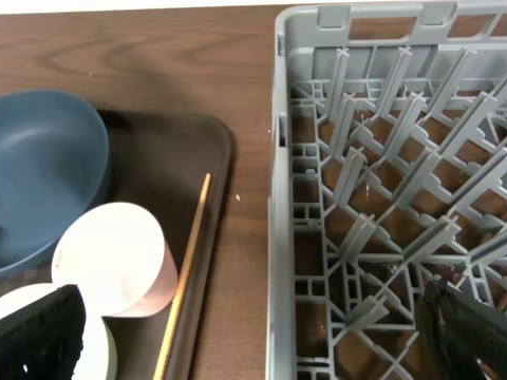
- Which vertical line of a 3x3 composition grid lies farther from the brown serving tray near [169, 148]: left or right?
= right
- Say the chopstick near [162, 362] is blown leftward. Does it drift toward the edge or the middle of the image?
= the edge
